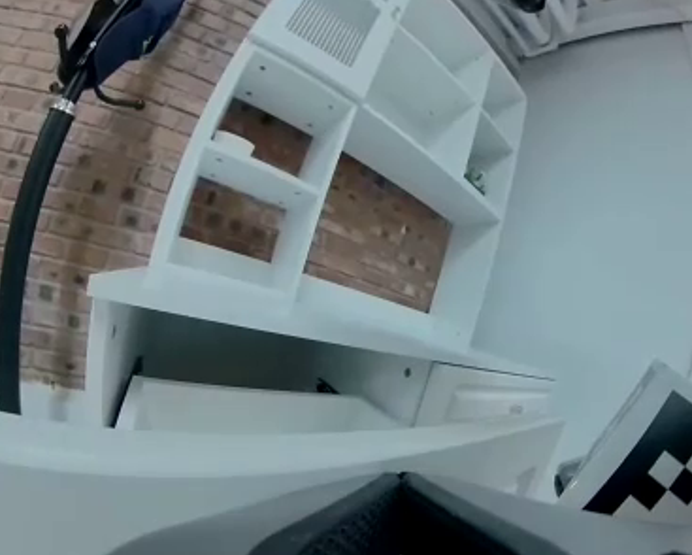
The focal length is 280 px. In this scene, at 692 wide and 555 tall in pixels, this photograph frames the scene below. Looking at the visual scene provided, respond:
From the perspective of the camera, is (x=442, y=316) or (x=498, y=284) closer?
(x=442, y=316)

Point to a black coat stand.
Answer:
[34,189]

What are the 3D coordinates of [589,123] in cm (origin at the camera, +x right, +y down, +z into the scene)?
(117.3, -85.9, 110.5)

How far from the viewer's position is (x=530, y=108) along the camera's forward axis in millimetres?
1426

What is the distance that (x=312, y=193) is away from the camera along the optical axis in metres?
0.670

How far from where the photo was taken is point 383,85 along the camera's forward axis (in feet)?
3.259

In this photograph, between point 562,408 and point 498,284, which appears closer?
point 562,408

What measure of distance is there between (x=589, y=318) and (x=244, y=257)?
50.35 inches

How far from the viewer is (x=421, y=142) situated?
43.45 inches

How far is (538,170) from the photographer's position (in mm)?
1291

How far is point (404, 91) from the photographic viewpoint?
995 millimetres

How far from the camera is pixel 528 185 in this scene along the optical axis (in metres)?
1.316

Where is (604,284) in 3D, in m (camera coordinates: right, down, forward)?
(1.034, -0.020, 0.889)

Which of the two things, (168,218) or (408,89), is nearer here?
(168,218)

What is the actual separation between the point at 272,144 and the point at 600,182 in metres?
1.359

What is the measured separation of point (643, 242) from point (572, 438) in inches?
33.96

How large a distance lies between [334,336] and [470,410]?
318mm

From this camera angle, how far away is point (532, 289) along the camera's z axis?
114.9 cm
